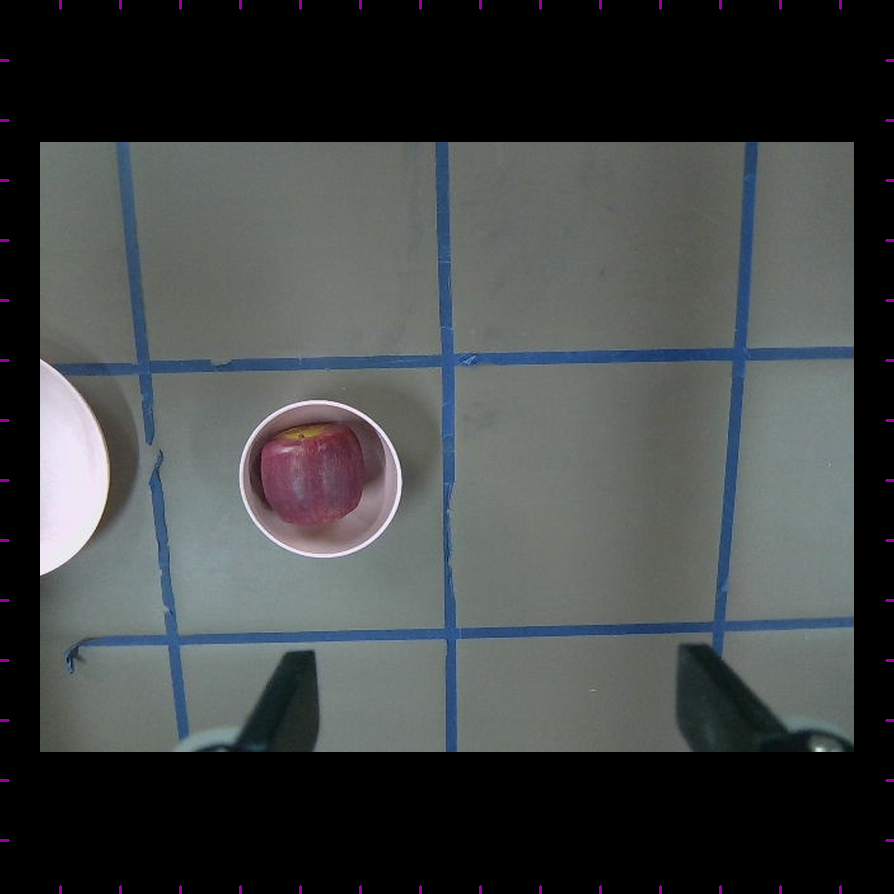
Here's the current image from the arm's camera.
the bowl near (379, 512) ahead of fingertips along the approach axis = 30.3 centimetres.
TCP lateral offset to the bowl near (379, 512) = Left: 6.9 centimetres.
